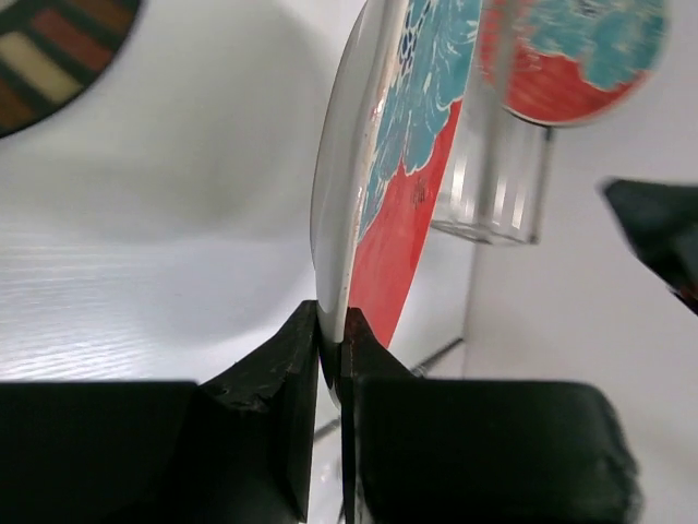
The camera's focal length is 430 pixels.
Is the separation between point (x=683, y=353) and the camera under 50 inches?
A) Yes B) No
A) Yes
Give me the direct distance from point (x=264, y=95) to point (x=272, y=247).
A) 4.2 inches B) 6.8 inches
A) 4.2 inches
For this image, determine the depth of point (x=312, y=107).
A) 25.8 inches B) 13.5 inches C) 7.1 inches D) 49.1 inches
B) 13.5 inches
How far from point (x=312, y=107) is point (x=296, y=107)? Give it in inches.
0.8 inches.
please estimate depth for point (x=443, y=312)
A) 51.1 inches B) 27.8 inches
B) 27.8 inches
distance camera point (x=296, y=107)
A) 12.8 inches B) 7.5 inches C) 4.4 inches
A) 12.8 inches
